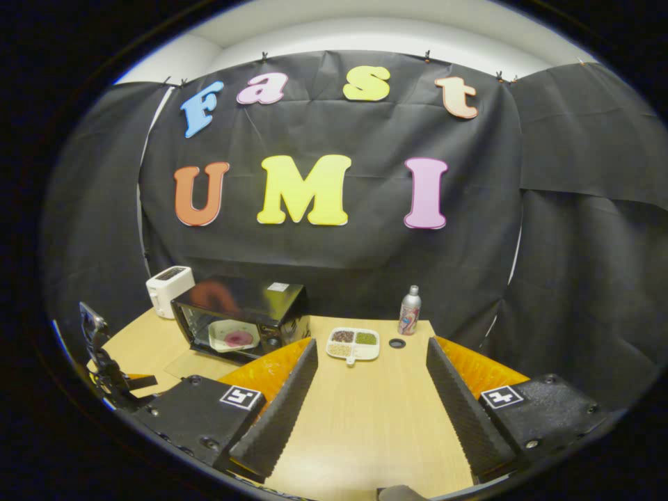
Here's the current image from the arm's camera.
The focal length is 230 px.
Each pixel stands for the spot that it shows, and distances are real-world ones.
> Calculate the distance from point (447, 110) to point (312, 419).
About 49.2 inches.
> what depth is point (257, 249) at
Point (257, 249) sits about 34.3 inches away.
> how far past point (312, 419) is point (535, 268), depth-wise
Around 9.6 inches deeper.
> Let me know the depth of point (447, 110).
26.2 inches or so.
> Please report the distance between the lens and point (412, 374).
Close to 18.9 inches.
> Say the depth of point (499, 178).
Close to 27.1 inches.
